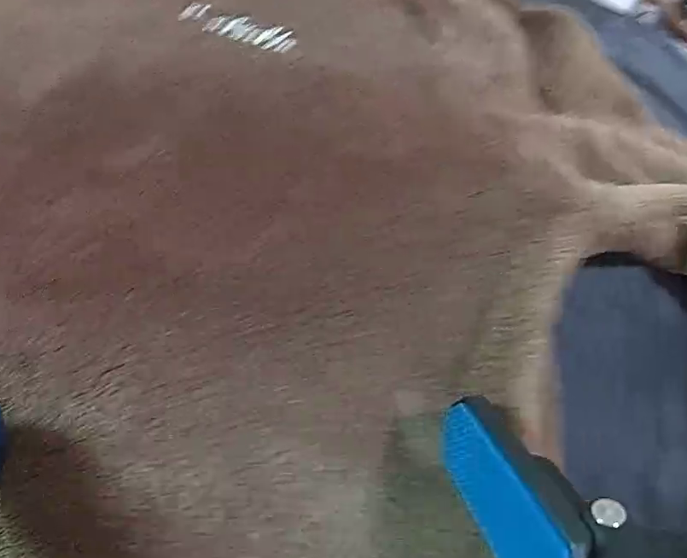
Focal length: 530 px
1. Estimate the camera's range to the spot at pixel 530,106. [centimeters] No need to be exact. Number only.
21
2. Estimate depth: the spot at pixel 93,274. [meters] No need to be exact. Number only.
0.12
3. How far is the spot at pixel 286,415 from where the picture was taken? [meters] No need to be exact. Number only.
0.11
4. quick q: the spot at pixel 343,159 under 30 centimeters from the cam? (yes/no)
Yes.
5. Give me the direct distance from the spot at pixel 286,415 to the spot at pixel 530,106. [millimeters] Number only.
174
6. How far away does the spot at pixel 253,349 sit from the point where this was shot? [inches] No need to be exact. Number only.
5
